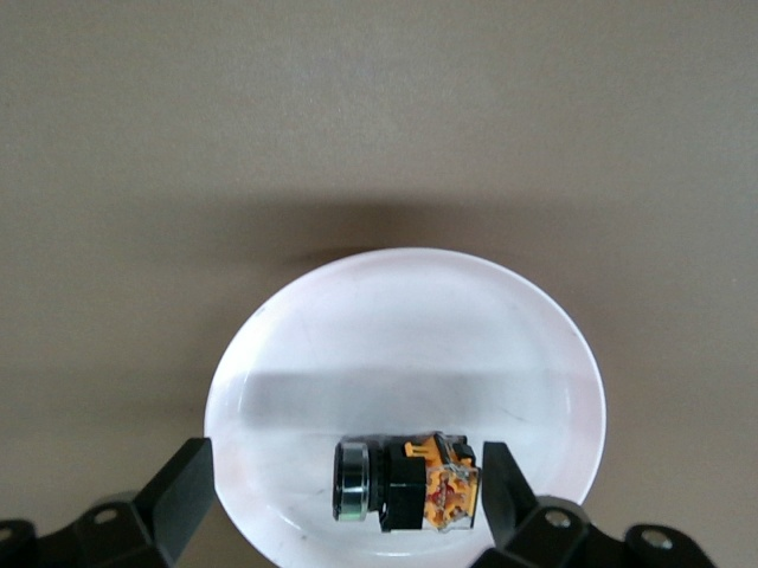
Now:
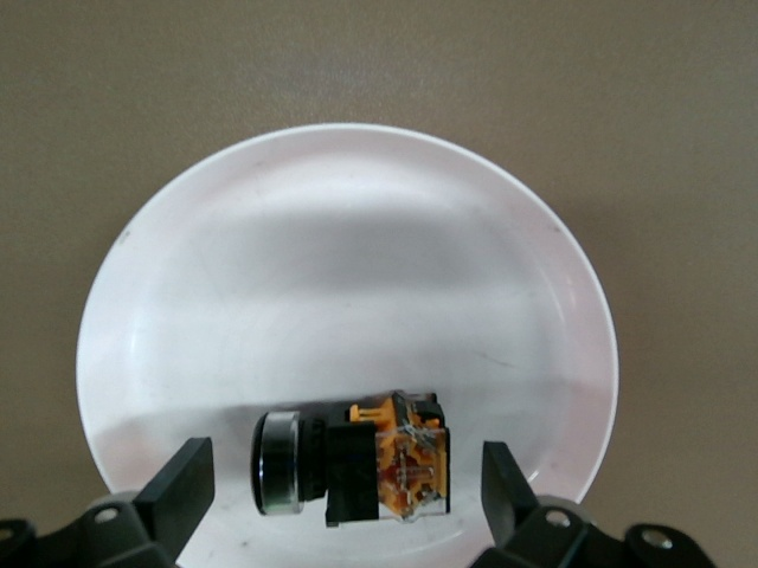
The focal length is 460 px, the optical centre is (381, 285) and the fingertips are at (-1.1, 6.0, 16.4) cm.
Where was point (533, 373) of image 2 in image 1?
[540, 425]
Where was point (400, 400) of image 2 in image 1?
[441, 440]
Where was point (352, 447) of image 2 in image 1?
[409, 476]
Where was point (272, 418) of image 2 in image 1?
[347, 447]
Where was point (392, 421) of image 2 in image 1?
[438, 459]
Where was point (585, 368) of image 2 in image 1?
[580, 425]
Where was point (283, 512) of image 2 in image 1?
[352, 520]
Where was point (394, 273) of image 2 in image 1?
[445, 347]
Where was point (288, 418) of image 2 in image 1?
[359, 448]
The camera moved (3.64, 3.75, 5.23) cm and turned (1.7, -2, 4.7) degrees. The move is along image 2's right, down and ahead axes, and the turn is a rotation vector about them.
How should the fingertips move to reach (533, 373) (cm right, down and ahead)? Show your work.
Match in image 1: (540, 425)
Lens distortion: small
With the camera's turn undone = (540, 425) rotated by (-1.7, 2, -4.7) degrees = (572, 427)
Shift in y = 427 - 373 = 54 px
Pixels from centre = 427 - 285 = 142 px
Depth = (focal length · move down - pixels from centre · move ahead) / shift = (460 · 3.75 - 142 · 5.23) / 54 = (1725 - 742.66) / 54 = 982.34 / 54 = 18.2 cm
Right of the camera = (x - centre x) · depth / focal length = (533 - 381) · 18.2 / 460 = 6.0 cm
Down from the camera = (y - centre y) · depth / focal length = (373 - 285) · 18.2 / 460 = 3.5 cm
Offset = (right, down, depth) - fingertips = (6.0, 3.5, 18.2) - (-1.1, 6.0, 16.4) = (7.1, -2.5, 1.8) cm
Would the fingertips close on that exact spot? no
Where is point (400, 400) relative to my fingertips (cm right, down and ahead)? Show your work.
Match in image 1: (441, 440)
Lens distortion: small
With the camera's turn undone = (441, 440) rotated by (-1.7, 2, -4.7) degrees = (471, 450)
Shift in x = 471 - 400 = 71 px
Pixels from centre = 471 - 381 = 90 px
Depth = (focal length · move right - pixels from centre · move ahead) / shift = (460 · 3.64 - 90 · 5.23) / 71 = (1674.4 - 470.7) / 71 = 1203.7 / 71 = 17.0 cm
Right of the camera = (x - centre x) · depth / focal length = (400 - 381) · 17.0 / 460 = 0.7 cm
Down from the camera = (y - centre y) · depth / focal length = (400 - 285) · 17.0 / 460 = 4.2 cm
Offset = (right, down, depth) - fingertips = (0.7, 4.2, 17.0) - (-1.1, 6.0, 16.4) = (1.8, -1.8, 0.6) cm
Would the fingertips close on that exact spot? maybe
